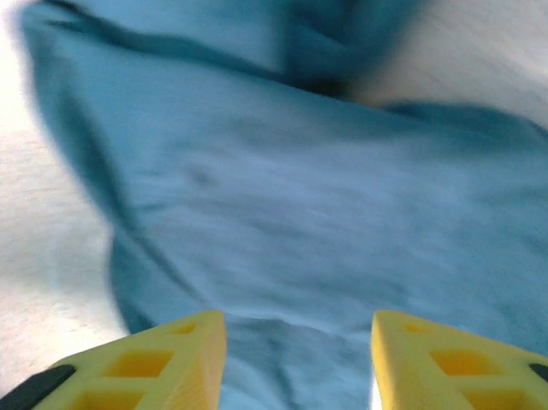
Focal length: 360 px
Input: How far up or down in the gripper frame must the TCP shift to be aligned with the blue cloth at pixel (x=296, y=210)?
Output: down 3.9 cm
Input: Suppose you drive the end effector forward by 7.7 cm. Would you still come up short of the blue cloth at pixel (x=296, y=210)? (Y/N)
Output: Y
